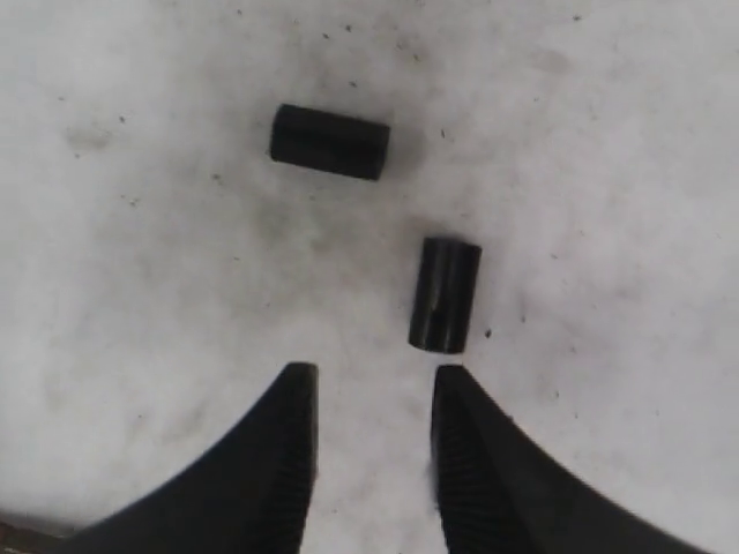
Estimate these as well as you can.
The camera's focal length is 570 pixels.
Q: gripper aperture needed for the sleeves near (445, 294)?
A: About 17 millimetres.
Q: distance the sleeves near (445, 294) and the bench near (601, 173)
A: roughly 63 millimetres
Q: Range to the sleeves near (445, 294)?
A: It's about 170 millimetres away.
Q: If you measured the sleeves near (445, 294) with a tape, what would you get along its longest side?
A: That's around 34 millimetres.
